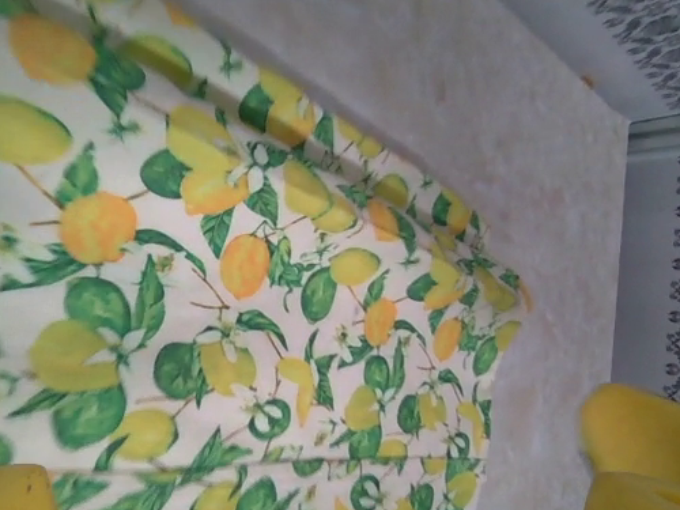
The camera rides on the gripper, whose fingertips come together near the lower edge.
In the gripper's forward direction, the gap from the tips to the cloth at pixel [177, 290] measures 97 mm.
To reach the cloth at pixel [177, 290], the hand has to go left.
